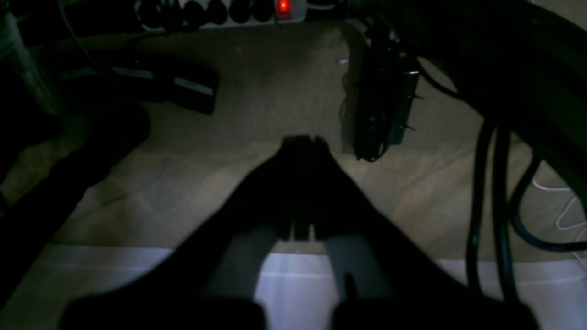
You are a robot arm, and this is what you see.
> Distance, point x=243, y=62 to point x=199, y=112? (Unit: centimetres) Tell me briefly.
It comes to 17cm.
> What's the z-distance of point x=187, y=116 from the camera? (Unit: centimetres) Tell me briefly.
It's about 69cm away.
> Which is the far one, point x=379, y=185 or point x=243, y=62? Tell me briefly.
My answer is point x=379, y=185.
> Say how far point x=103, y=218 is from point x=379, y=185. (Unit: centimetres) Tell me briefly.
Around 110cm.
> Can you tell me whether point x=199, y=112 or point x=460, y=265 is closer to the camera? Tell me briefly.
point x=199, y=112
